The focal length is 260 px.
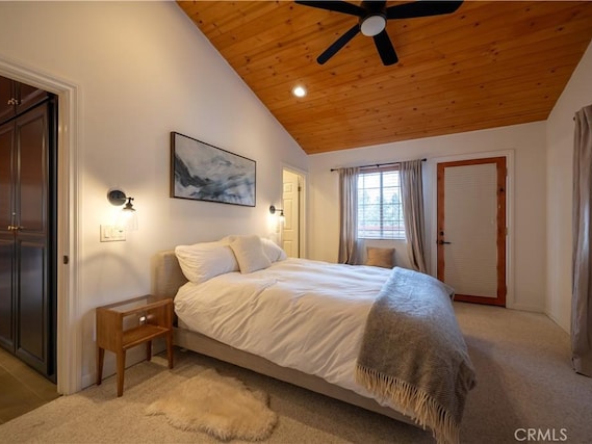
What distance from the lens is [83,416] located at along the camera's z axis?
5.54ft

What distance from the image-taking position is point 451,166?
3.97 m

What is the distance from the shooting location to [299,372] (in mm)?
1737

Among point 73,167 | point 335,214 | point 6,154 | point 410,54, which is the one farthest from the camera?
point 335,214

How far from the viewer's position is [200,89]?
301cm

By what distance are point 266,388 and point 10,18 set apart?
9.57ft

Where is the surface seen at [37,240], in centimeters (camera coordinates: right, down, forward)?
(-201, 15, 213)

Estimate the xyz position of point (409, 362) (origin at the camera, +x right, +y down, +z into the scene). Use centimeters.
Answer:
(58, 71, 131)

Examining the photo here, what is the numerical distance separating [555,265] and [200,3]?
5061mm

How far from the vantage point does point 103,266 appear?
2.12 meters

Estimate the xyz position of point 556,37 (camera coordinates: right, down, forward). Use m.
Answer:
(2.51, -1.77, 2.43)

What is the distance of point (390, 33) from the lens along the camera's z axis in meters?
2.68

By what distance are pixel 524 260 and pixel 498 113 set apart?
2.04 meters

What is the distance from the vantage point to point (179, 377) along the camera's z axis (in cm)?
208

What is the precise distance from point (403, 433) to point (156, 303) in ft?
6.32

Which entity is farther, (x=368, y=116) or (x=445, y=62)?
(x=368, y=116)

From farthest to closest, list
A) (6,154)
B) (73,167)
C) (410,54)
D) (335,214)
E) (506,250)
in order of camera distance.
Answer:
(335,214) → (506,250) → (410,54) → (6,154) → (73,167)

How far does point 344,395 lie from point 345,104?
3.49 meters

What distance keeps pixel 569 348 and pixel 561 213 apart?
1.50 metres

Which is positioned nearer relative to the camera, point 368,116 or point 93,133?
point 93,133

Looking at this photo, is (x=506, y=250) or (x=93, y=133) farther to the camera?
(x=506, y=250)

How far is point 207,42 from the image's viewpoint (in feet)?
10.4

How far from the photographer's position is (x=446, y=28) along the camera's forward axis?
2520 mm
